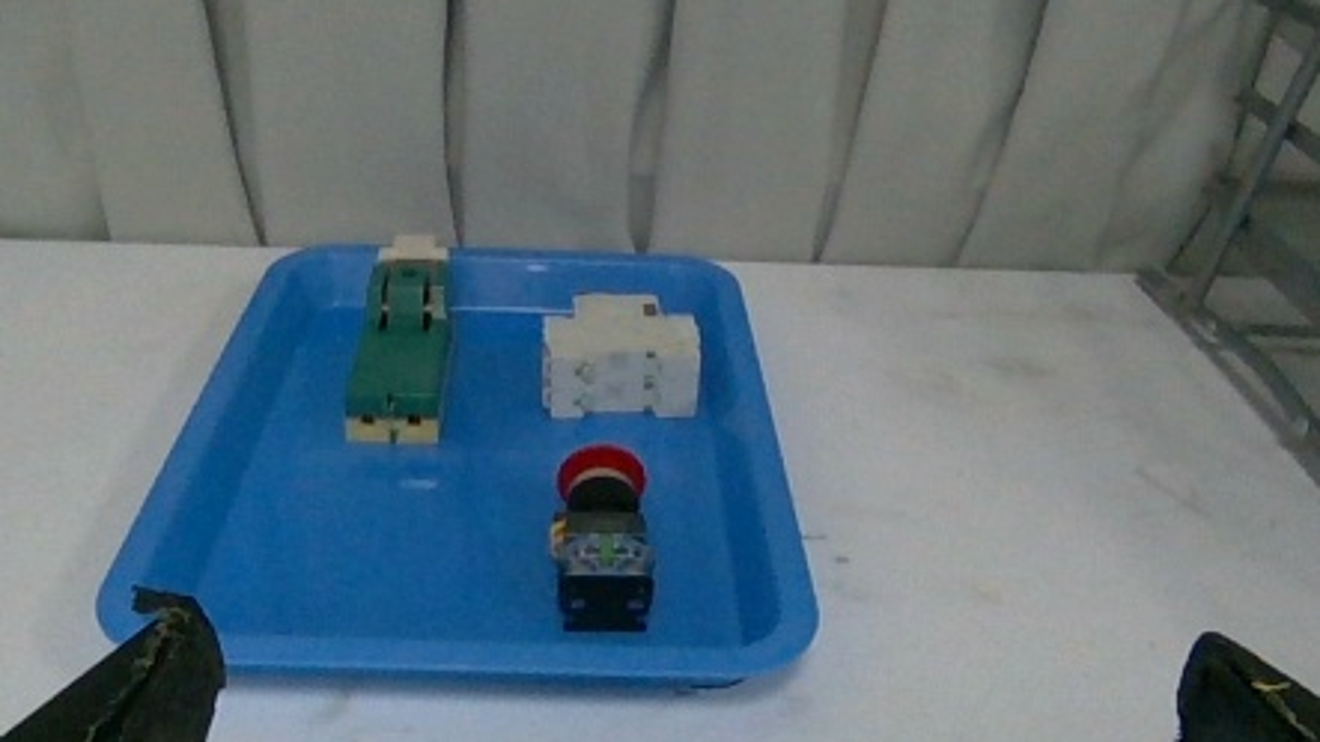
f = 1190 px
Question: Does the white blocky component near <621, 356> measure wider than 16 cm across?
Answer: No

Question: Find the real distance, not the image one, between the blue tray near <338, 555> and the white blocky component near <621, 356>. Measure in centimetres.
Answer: 16.4 cm

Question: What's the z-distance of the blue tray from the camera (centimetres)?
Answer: 48.9 cm

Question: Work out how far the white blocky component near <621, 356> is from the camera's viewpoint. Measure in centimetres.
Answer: 56.4 cm

